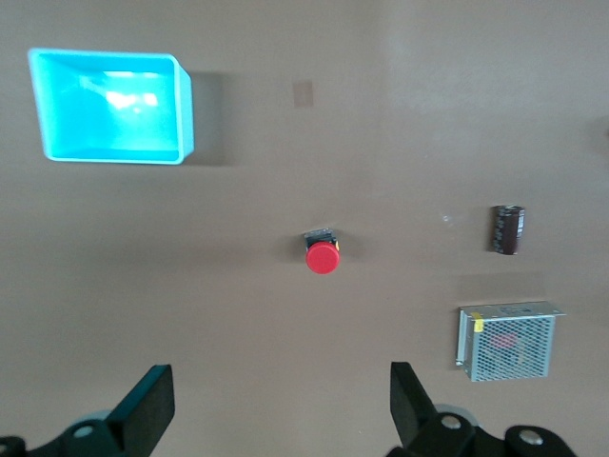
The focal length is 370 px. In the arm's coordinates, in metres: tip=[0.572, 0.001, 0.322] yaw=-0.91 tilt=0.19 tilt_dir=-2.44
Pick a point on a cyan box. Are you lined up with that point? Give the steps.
Cyan box: at (111, 106)
Going straight down, the gripper lands at: (296, 210)
Gap right in the image ≈ -0.220 m
Gap up in the image ≈ 0.134 m
Image right, in the arm's axes = (cos(yaw), sin(yaw)) = (cos(-0.91), sin(-0.91)) = (0.614, -0.790)
Image up, in the arm's axes = (-sin(yaw), cos(yaw)) = (0.790, 0.614)
Move = gap right · image right + gap up · image up = -0.220 · (0.614, -0.790) + 0.134 · (0.790, 0.614) = (-0.029, 0.256) m
New position = tip + move = (0.572, 0.001) + (-0.029, 0.256) = (0.543, 0.257) m
Distance to move = √((-0.029)² + 0.256²) = 0.258 m
Lined up (within 0.02 m)? 0.258 ≥ 0.02, so no
